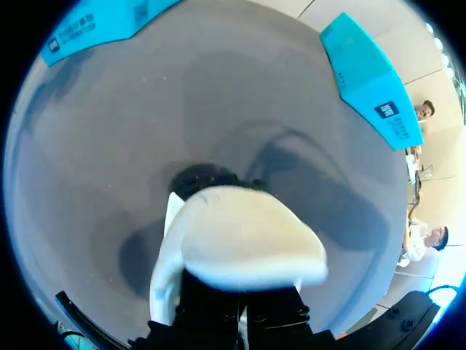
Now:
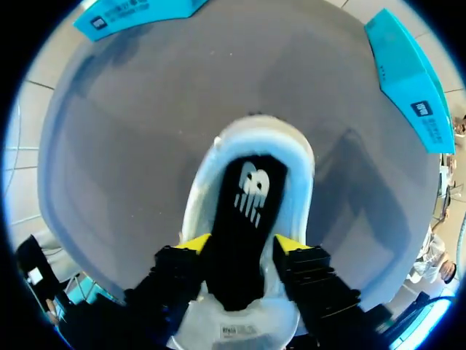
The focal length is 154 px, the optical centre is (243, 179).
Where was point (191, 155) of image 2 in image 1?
[127, 209]
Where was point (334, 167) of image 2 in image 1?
[297, 192]
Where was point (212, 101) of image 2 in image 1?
[142, 138]
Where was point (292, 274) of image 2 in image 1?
on the gripper
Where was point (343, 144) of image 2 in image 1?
[303, 163]
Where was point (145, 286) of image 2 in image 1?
on the gripper
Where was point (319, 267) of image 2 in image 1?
on the gripper
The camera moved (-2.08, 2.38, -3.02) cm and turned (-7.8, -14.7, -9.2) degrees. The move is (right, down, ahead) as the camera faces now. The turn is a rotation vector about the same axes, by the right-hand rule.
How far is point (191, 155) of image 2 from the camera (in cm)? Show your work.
Same point in image 1: (127, 209)
Lens distortion: too large to triangulate
Estimated depth ≈ 17.7 cm
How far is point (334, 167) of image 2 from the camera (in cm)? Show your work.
Same point in image 1: (297, 192)
Lens distortion: too large to triangulate
Estimated depth ≈ 18.8 cm
